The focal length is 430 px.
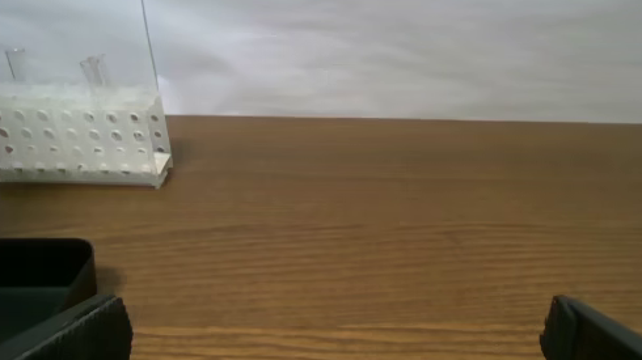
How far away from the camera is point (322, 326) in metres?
0.308

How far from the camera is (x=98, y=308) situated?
3.61 inches

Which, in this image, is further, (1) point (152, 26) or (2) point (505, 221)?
(1) point (152, 26)

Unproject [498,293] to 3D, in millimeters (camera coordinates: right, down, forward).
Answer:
(144, 93, 341)

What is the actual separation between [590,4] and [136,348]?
66.0cm

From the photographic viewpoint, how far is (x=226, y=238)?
39.3 centimetres

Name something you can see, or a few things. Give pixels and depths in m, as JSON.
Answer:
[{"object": "rack", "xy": [70, 140], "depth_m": 0.440}, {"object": "white wall", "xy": [442, 28], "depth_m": 0.580}]

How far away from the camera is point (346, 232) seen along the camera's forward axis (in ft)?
1.331

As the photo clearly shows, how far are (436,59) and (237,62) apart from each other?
27.8 centimetres

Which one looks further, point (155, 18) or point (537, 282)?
point (155, 18)

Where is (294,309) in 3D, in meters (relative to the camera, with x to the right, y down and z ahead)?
(-0.020, 0.098, 0.321)

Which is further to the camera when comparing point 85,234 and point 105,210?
point 105,210

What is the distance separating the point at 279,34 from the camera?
580 millimetres

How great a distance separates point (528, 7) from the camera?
22.30 inches

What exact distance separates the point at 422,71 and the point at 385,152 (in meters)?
0.150

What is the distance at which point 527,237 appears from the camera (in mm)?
405

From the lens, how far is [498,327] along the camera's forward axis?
1.019 feet

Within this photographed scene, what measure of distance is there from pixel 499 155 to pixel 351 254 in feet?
0.945
